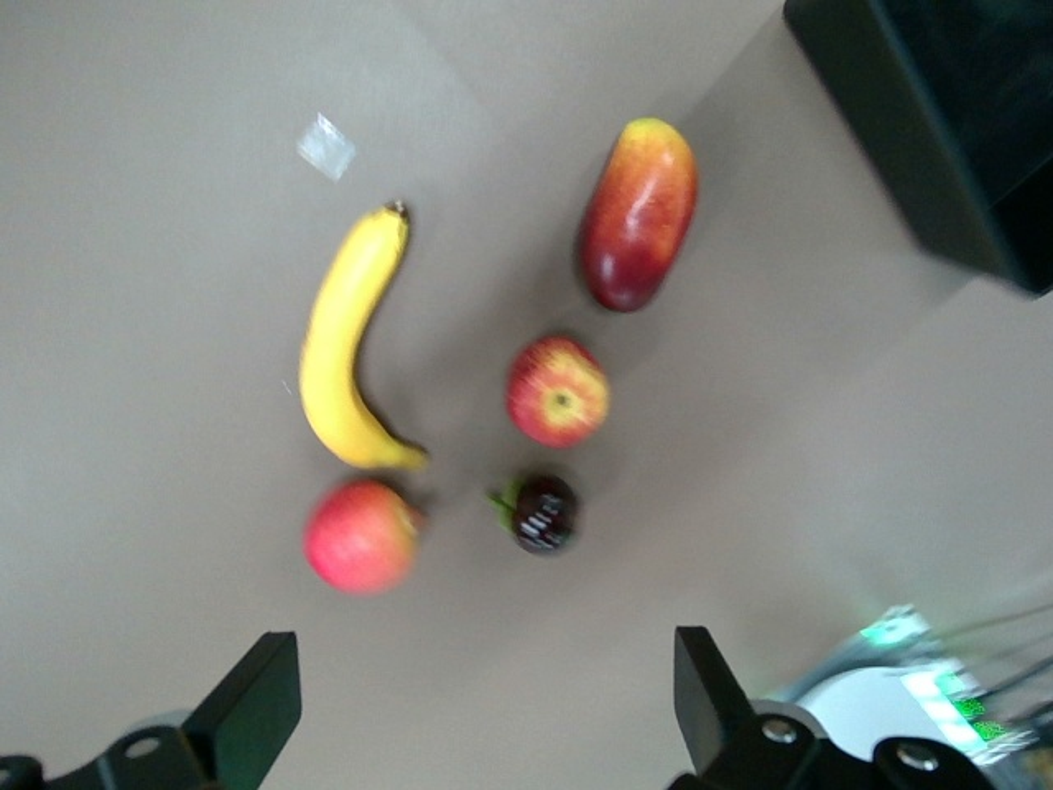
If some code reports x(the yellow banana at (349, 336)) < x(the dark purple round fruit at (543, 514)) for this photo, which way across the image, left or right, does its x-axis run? Right.
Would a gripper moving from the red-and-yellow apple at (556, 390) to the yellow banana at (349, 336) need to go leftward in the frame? Yes.
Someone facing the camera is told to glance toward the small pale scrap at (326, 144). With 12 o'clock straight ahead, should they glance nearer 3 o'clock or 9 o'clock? 3 o'clock.
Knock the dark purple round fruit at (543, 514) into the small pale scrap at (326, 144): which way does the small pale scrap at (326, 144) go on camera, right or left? Left.
